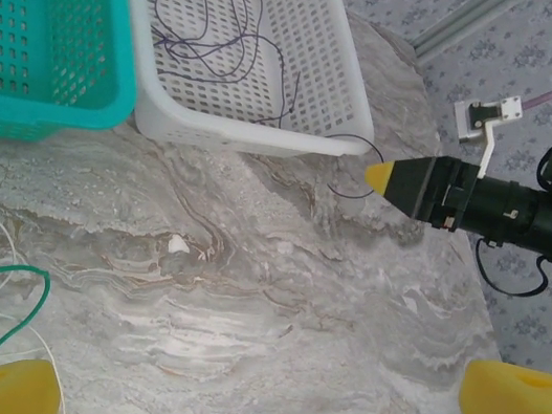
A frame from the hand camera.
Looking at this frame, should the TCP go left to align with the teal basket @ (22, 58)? yep
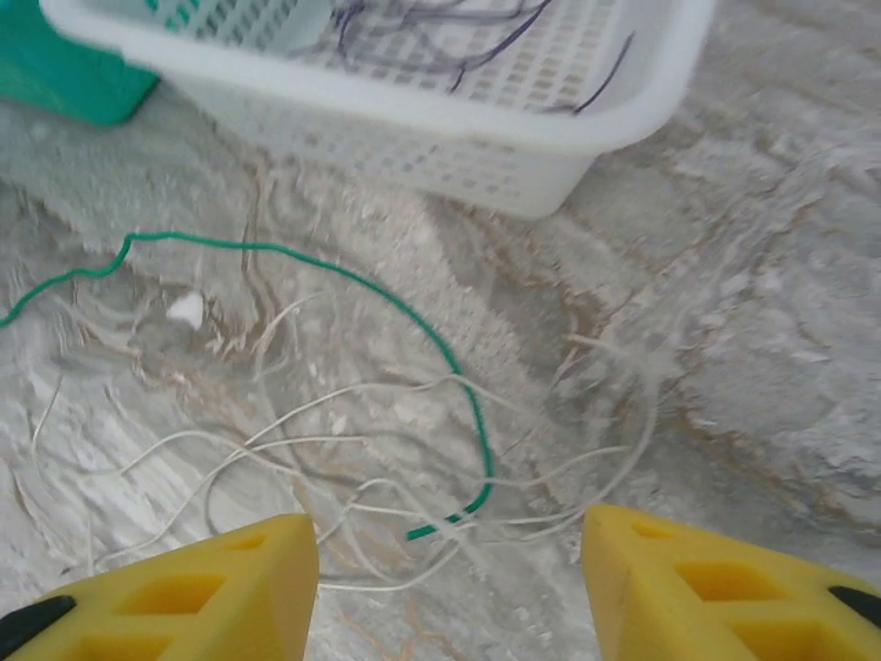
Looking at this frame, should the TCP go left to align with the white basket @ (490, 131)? nope
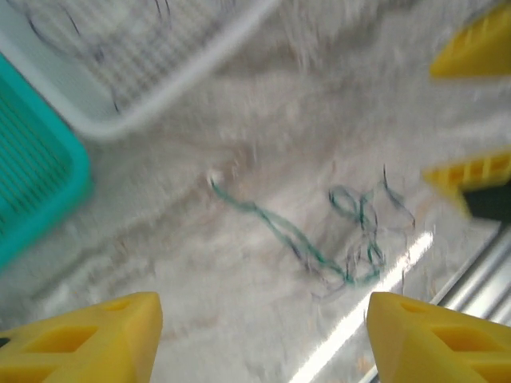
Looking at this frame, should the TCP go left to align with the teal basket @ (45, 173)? yep
